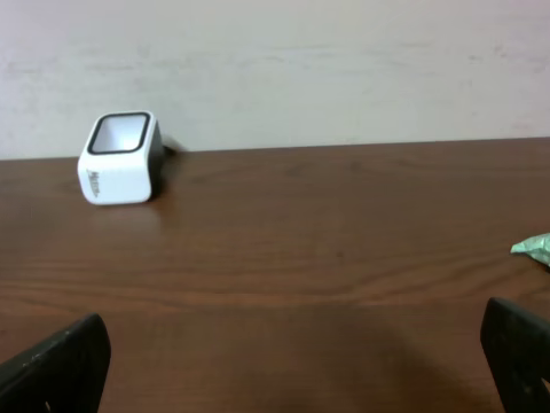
1. What's the distance from my viewpoint to the pale wall near 323,57 in cm? Number only.
54.0
2. How far is the point at 292,264 located from the pale wall near 323,57 in cm? Number only.
32.8
3. Which is nearer to the camera, would you say: the point at 83,241 or the point at 448,37?
point at 83,241
4. What's the range from the camera to the point at 187,372 in cm? Number only.
27.4
5. For this image, determine the depth of the point at 276,133. [cm] Number only.
60.1
6. Which object lies further away from the lens, the point at 292,264 or the point at 64,41?
point at 64,41
7. Find the distance between the point at 229,185 and the camera. [cm] Number only.
51.5
